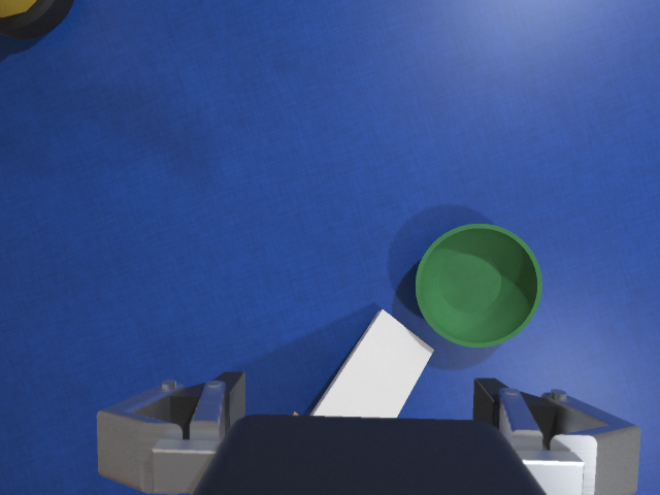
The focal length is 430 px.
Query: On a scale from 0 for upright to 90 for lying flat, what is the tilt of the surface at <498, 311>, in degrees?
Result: 55
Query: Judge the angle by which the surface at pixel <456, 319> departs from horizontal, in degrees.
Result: 35
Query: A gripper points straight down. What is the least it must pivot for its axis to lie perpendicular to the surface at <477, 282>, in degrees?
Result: 0
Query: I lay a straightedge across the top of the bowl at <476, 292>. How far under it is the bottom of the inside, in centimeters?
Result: 2.2
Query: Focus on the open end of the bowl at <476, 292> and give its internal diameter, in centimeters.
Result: 8.3
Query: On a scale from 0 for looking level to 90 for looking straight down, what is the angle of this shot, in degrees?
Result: 86
